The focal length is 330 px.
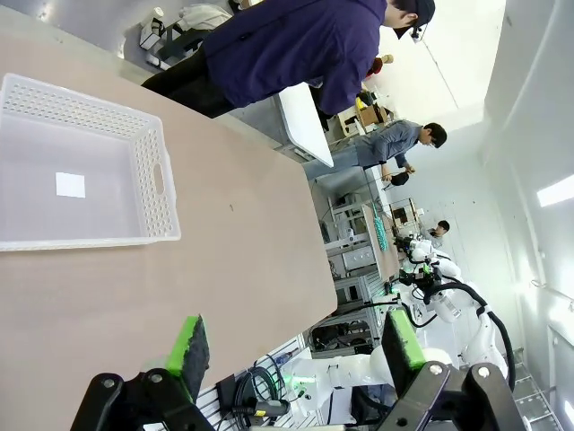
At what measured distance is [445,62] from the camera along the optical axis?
3.744m

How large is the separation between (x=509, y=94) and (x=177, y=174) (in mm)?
4230

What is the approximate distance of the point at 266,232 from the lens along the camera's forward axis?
85.4 cm

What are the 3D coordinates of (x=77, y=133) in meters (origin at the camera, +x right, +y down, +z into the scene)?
(-0.320, -0.133, 0.416)

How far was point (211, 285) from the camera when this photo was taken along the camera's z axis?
607mm

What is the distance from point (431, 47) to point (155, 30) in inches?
139.59

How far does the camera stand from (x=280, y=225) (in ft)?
3.063

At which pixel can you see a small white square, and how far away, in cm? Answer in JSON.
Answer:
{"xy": [71, 185], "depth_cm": 39.2}

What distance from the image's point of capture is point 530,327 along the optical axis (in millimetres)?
3664

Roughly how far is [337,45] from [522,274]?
469.6cm

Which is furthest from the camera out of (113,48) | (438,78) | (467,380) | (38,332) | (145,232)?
(438,78)

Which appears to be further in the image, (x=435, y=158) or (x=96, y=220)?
(x=435, y=158)

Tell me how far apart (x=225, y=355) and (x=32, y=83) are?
550mm

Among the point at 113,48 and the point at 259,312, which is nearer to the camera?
the point at 259,312

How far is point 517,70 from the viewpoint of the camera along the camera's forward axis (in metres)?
2.779

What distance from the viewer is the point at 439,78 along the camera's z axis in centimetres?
400.8

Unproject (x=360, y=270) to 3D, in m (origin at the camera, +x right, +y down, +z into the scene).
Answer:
(0.831, 0.570, 3.569)

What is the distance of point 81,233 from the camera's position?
1.280ft
